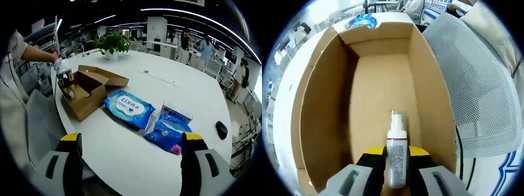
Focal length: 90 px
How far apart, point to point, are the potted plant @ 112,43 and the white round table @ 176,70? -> 624mm
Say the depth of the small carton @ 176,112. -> 254mm
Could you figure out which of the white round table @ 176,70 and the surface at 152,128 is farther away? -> the white round table @ 176,70
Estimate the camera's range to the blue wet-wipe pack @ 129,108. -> 299mm
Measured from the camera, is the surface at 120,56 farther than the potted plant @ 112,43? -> yes
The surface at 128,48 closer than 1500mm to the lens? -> yes
